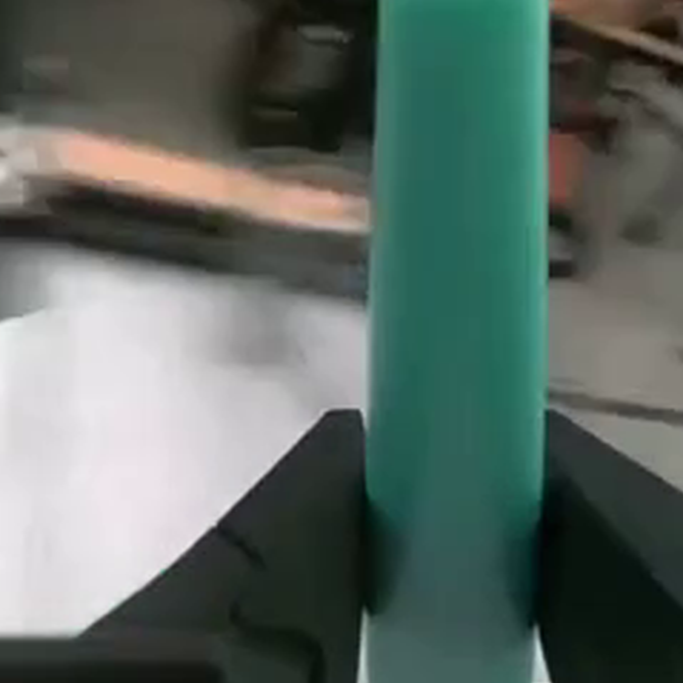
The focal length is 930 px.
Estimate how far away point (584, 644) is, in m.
0.080
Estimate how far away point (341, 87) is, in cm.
296.8
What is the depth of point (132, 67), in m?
3.087
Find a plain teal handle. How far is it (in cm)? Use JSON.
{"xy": [461, 84], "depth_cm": 7.6}
